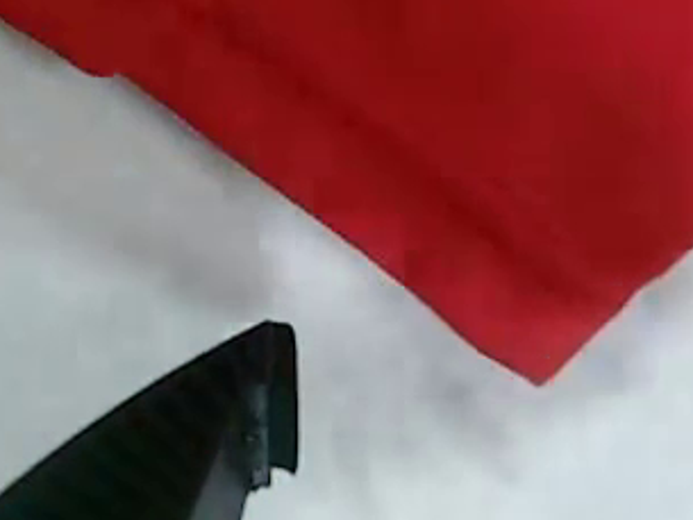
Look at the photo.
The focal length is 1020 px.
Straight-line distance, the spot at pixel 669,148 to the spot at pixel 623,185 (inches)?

0.3

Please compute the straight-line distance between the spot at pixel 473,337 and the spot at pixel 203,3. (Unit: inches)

2.1

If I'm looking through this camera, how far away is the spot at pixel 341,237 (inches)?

5.1

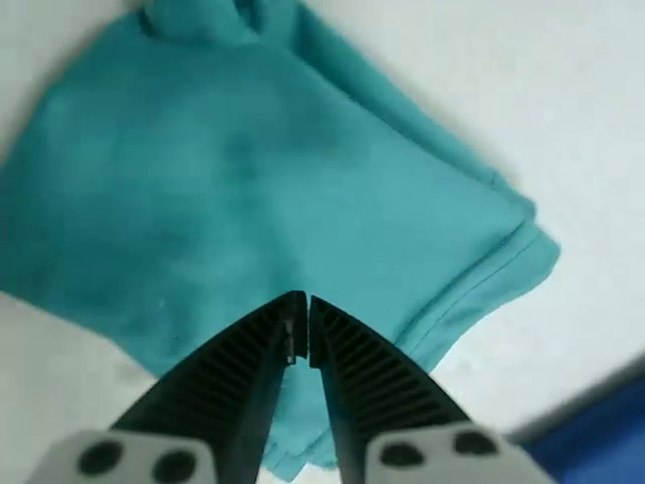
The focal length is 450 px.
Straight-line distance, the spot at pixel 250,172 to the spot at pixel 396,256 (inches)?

2.6

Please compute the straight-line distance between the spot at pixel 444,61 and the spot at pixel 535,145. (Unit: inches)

1.9

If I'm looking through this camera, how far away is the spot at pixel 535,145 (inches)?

7.0

